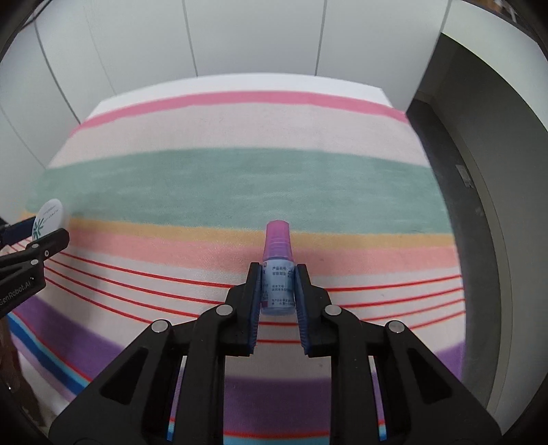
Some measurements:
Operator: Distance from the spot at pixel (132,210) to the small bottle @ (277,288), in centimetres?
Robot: Estimated: 15.1 centimetres.
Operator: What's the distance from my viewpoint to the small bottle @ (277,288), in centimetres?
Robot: Looks like 10.6 centimetres.
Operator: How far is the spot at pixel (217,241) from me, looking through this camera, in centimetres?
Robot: It's roughly 15.4 centimetres from the lens.
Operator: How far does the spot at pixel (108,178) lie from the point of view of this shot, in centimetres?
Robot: Close to 18.1 centimetres.
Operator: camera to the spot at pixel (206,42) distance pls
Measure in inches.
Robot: Its depth is about 21.1 inches.
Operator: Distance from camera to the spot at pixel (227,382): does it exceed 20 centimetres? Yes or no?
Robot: no
